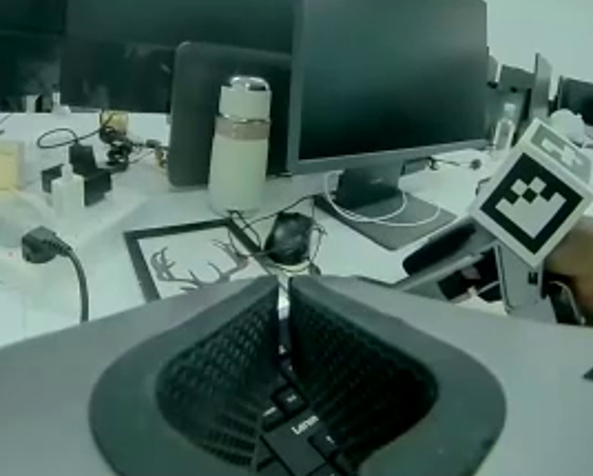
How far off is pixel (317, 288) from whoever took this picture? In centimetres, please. 10.4 centimetres.
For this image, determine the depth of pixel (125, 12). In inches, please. 19.2 inches.
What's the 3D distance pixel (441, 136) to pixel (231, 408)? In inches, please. 21.9 inches.
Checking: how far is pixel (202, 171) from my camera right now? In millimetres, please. 530 millimetres.
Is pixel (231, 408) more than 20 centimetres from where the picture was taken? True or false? False.
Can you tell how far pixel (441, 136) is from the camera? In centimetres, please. 53.2 centimetres.
